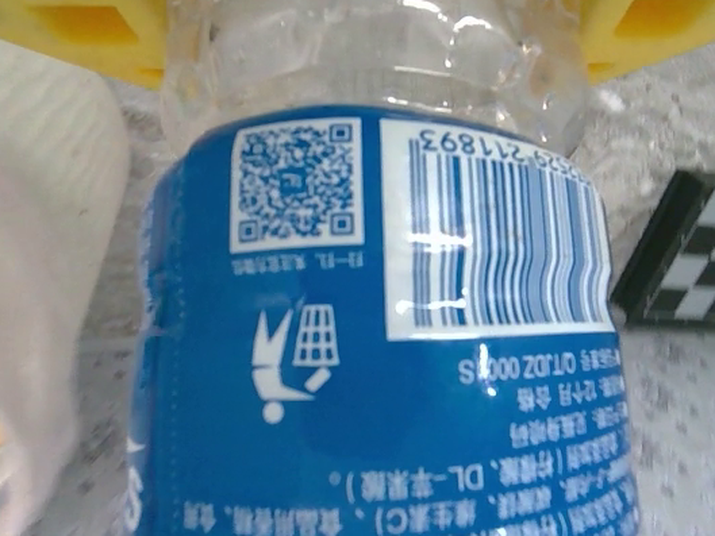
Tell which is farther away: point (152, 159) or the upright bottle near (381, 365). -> Point (152, 159)
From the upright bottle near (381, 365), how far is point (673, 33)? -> 60 millimeters
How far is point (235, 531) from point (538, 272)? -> 44 millimeters
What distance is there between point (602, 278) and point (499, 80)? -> 29 millimeters
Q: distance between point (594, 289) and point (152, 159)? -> 445 millimeters
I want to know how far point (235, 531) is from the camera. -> 57 millimeters
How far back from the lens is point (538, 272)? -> 60 millimeters
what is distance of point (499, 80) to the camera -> 67 millimeters
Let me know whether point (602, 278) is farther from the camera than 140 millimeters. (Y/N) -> N
